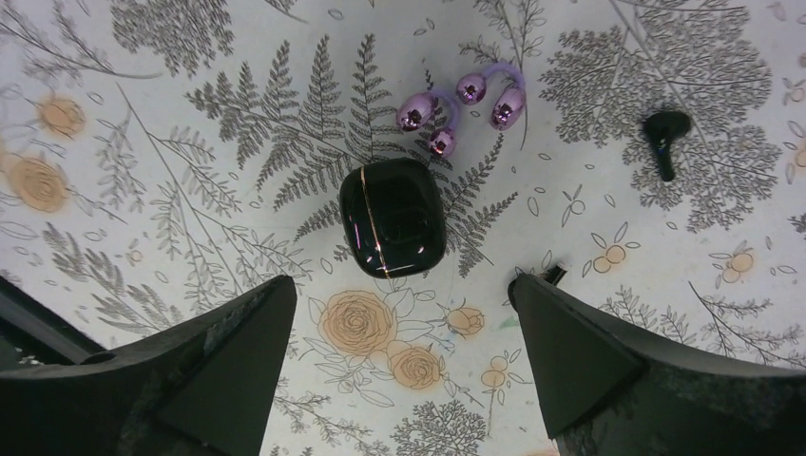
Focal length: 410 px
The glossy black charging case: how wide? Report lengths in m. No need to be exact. about 0.04 meters
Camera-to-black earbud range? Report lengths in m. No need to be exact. about 0.17 meters
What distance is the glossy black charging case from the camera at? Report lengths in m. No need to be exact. about 0.18 meters
